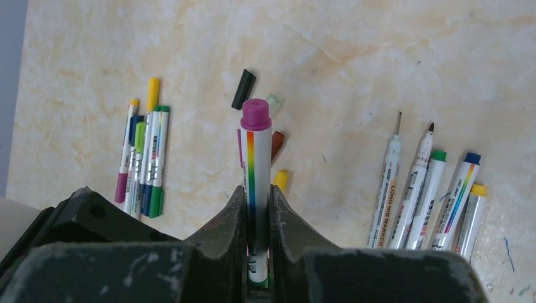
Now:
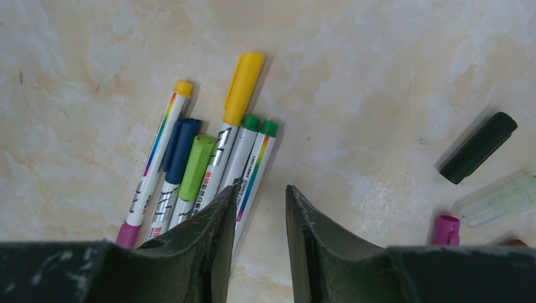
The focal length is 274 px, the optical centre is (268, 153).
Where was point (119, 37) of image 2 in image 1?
[114, 89]
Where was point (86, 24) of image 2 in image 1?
[104, 88]
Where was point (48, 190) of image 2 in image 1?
[95, 167]
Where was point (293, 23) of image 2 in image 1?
[168, 61]
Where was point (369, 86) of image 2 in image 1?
[199, 77]
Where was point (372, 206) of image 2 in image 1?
[213, 135]
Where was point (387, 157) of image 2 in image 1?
[213, 108]
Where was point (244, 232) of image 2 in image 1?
[166, 166]
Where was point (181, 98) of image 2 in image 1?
[132, 106]
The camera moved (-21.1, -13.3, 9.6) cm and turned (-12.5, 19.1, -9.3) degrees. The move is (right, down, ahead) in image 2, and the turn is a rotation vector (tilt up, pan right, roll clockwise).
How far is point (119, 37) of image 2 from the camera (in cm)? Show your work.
In image 1: (114, 89)
Lens distortion: small
Corrected for the turn = (114, 89) rotated by (12.5, -19.1, 9.3) degrees = (-45, -59)
Parallax in x = -45 - 119 = -164 px
Pixels from centre = -45 - 268 = -313 px
Depth = (focal length * move right - pixels from centre * move ahead) / parallax = (274 * (-21.1) - (-313) * 9.6) / (-164) = (-5781.4 - (-3004.8)) / (-164) = -2776.6 / (-164) = 16.9 cm
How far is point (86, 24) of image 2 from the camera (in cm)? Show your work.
In image 1: (104, 88)
Lens distortion: small
Corrected for the turn = (104, 88) rotated by (12.5, -19.1, 9.3) degrees = (-64, -66)
Parallax in x = -64 - 86 = -150 px
Pixels from centre = -64 - 268 = -332 px
Depth = (focal length * move right - pixels from centre * move ahead) / parallax = (274 * (-21.1) - (-332) * 9.6) / (-150) = (-5781.4 - (-3187.2)) / (-150) = -2594.2 / (-150) = 17.3 cm
